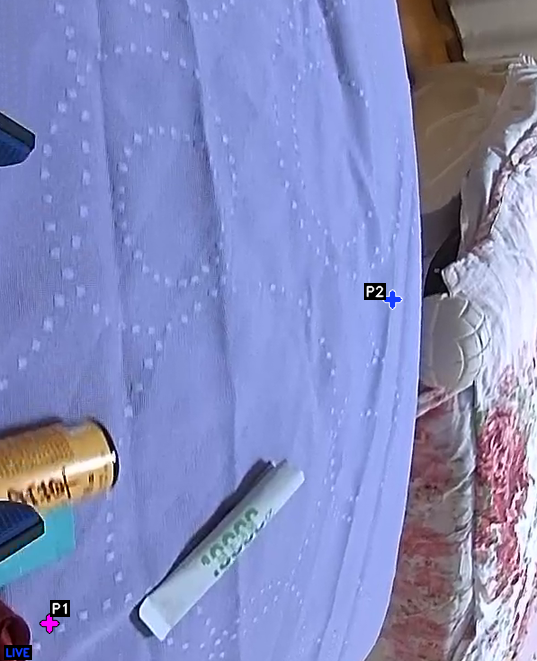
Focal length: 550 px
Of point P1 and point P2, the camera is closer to point P1.
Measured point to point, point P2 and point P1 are 26.6 centimeters apart.
